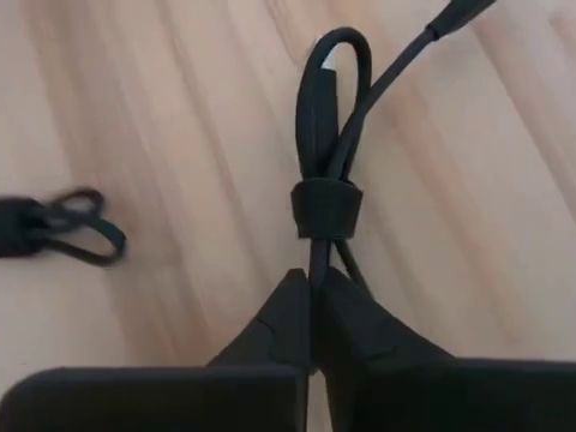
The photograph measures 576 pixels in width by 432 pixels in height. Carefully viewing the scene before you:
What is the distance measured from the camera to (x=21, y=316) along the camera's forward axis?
13.2 cm

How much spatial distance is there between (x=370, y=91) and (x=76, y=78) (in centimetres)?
10.7

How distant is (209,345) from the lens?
0.126 metres

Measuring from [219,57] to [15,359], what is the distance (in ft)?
0.418

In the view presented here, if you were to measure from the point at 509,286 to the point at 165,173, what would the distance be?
11.7cm

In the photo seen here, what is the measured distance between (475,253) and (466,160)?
0.099 ft

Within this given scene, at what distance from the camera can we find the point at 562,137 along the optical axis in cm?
12.6

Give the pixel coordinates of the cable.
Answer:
[325, 180]

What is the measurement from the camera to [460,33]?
0.133 m

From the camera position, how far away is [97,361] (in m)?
0.128

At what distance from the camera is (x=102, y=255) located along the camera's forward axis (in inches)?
5.18

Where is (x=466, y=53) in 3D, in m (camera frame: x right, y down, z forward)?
(0.059, -0.054, 0.132)

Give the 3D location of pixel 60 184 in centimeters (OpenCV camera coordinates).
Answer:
(-8.2, -1.1, 13.7)

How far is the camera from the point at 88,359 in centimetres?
12.8

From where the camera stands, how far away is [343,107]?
131mm
